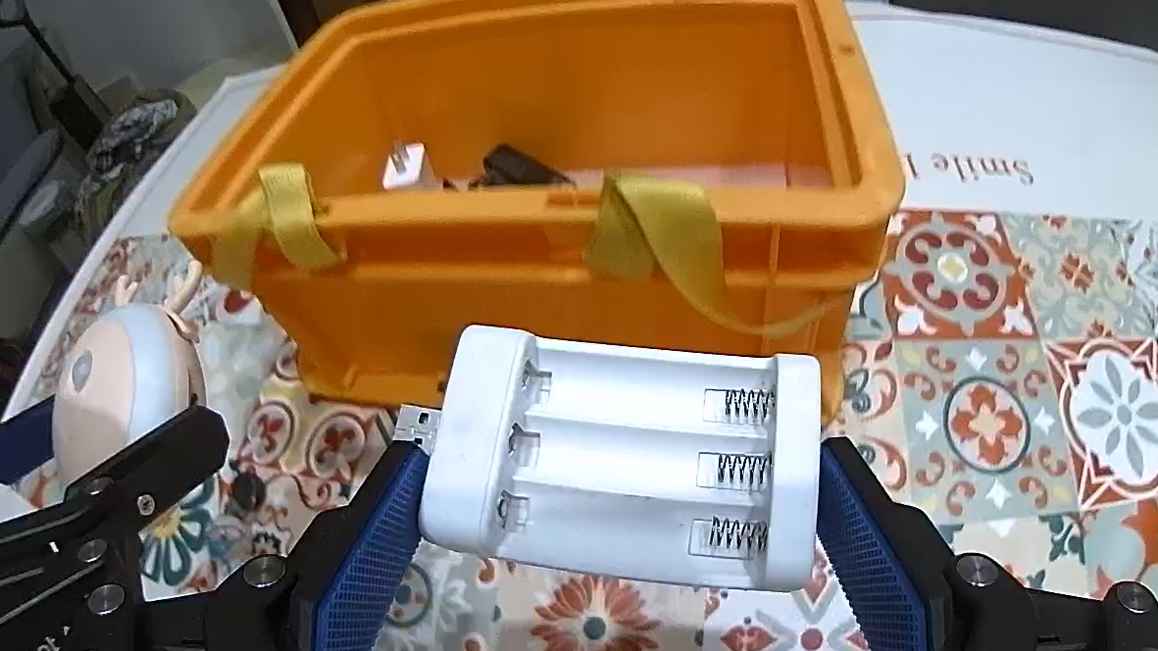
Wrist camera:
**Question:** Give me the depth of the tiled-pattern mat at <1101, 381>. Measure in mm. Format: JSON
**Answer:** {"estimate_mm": 254}

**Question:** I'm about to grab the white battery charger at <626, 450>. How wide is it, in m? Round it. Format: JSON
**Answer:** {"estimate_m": 0.05}

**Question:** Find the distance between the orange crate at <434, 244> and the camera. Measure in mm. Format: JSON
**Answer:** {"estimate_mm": 198}

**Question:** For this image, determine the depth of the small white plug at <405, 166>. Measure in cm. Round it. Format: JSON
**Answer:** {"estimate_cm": 35}

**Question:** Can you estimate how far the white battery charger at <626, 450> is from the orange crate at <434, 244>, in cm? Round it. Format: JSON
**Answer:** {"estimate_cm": 12}

